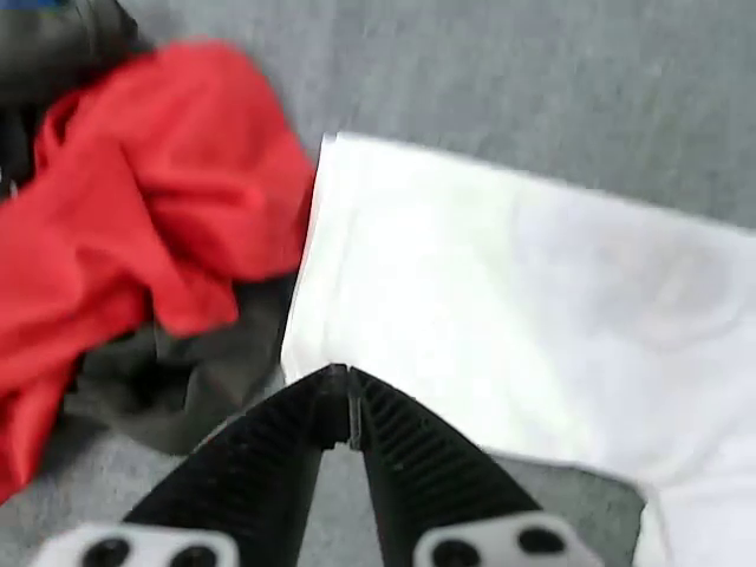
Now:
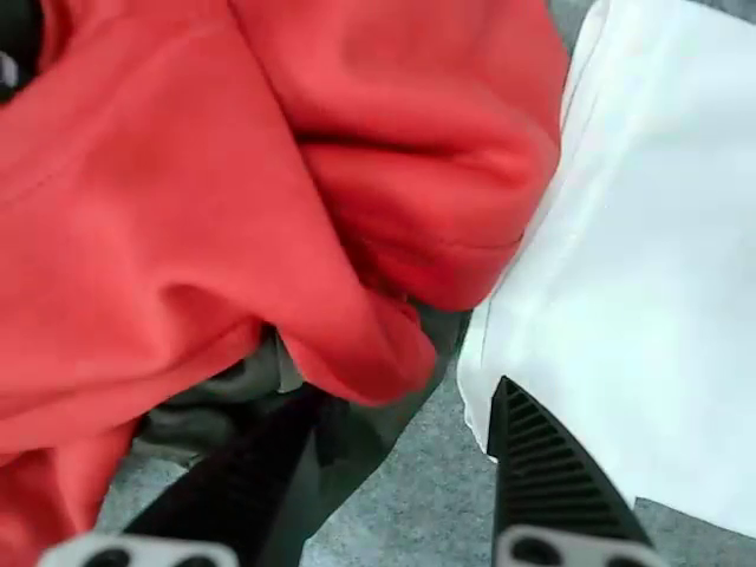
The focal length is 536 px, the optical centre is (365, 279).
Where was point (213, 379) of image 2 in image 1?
[114, 343]
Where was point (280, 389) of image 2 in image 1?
[157, 356]
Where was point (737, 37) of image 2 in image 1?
[405, 160]
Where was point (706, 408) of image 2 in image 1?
[466, 387]
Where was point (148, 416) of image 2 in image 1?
[78, 385]
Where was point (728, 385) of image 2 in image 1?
[474, 368]
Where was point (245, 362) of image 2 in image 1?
[137, 331]
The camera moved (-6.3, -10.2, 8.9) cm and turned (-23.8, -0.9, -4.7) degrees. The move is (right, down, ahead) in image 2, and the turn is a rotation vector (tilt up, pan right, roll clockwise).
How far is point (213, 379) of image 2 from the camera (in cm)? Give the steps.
Match in image 1: (114, 343)
Lens distortion: small
Corrected for the turn = (114, 343) rotated by (23.8, 0.9, 4.7) degrees = (118, 94)
Disparity in y = 94 - 379 = -285 px
Pixels from centre = 94 - 279 = -185 px
Depth = (focal length · move down - pixels from centre · move ahead) / disparity = (536 · (-10.2) - (-185) · 8.9) / (-285) = (-5467.2 - (-1646.5)) / (-285) = -3820.7 / (-285) = 13.4 cm
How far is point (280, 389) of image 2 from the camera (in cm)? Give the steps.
Match in image 1: (157, 356)
Lens distortion: small
Corrected for the turn = (157, 356) rotated by (23.8, 0.9, 4.7) degrees = (163, 112)
Disparity in y = 112 - 389 = -277 px
Pixels from centre = 112 - 279 = -167 px
Depth = (focal length · move down - pixels from centre · move ahead) / disparity = (536 · (-10.2) - (-167) · 8.9) / (-277) = (-5467.2 - (-1486.3)) / (-277) = -3980.9 / (-277) = 14.4 cm
